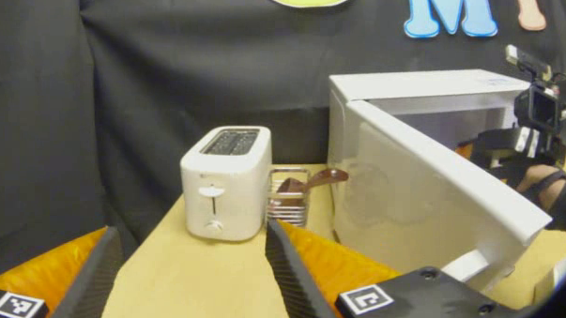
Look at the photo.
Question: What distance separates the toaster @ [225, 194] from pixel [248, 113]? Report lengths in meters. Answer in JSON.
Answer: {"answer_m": 0.37}

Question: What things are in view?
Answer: A white toaster, a wire rack with a brown utensil, a large white box-like object with its door open, a dark curtain, colorful letters and orange-padded gripper fingers.

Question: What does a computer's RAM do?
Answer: Holds data in active use.

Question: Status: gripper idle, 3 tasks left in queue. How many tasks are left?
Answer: There are 3 tasks left in the queue.

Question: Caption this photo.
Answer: A robot gripper reaches over a table toward a white kitchen appliance in front of a dark curtain.

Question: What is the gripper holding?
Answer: Nothing, it looks empty.

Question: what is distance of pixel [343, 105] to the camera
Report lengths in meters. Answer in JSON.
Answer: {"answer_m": 0.51}

